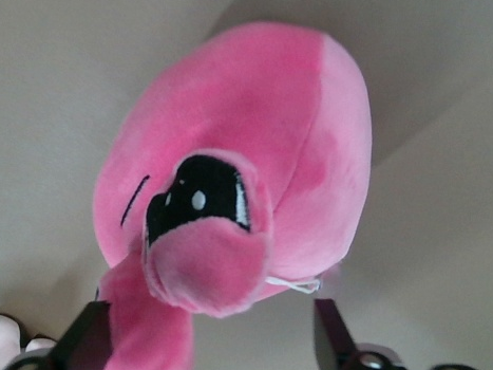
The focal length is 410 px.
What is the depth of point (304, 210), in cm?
17.9
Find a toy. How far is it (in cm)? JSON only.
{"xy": [258, 130], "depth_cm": 17.0}
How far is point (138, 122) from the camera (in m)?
0.204
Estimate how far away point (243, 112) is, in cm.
17.5
